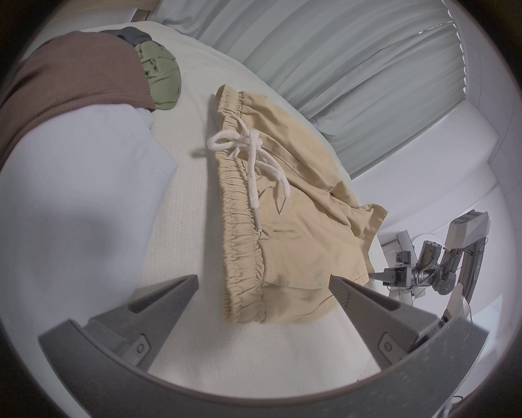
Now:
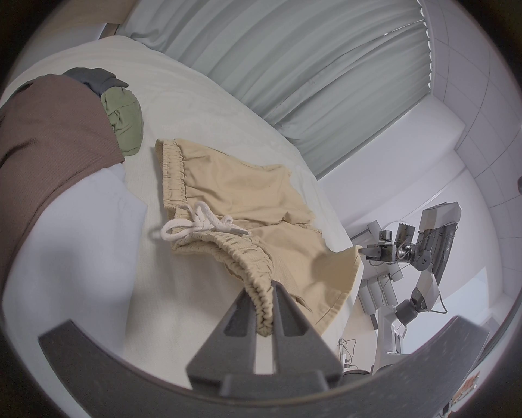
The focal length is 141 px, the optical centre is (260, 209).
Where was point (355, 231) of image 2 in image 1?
[384, 239]
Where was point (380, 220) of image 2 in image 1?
[410, 231]
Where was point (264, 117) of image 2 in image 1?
[299, 109]
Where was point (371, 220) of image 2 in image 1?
[401, 229]
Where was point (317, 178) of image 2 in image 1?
[351, 177]
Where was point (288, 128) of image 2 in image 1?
[324, 122]
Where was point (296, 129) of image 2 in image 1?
[332, 124]
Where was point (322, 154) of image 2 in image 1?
[357, 154]
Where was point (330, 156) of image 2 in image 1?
[364, 156]
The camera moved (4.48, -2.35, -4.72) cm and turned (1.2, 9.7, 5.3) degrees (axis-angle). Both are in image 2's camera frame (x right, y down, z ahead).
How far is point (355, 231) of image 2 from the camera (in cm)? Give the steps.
Match in image 1: (384, 239)
Lens distortion: too large to triangulate
Depth by eye ≈ 216.7 cm
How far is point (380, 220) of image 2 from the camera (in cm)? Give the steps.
Match in image 1: (410, 231)
Lens distortion: too large to triangulate
Depth by eye ≈ 191.9 cm
